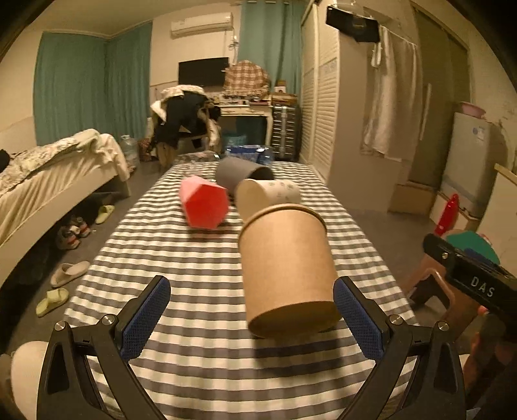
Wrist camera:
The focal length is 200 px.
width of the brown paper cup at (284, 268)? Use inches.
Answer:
2.7 in
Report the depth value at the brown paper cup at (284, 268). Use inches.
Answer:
5.0 in
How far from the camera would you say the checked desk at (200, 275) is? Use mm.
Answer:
210 mm
